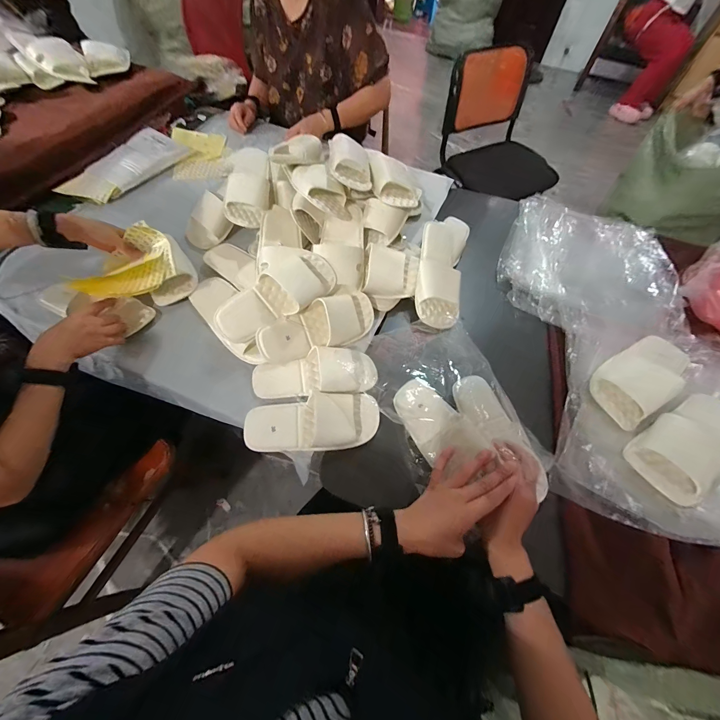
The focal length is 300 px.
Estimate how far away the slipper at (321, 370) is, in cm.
58.0
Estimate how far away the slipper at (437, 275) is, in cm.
71.5
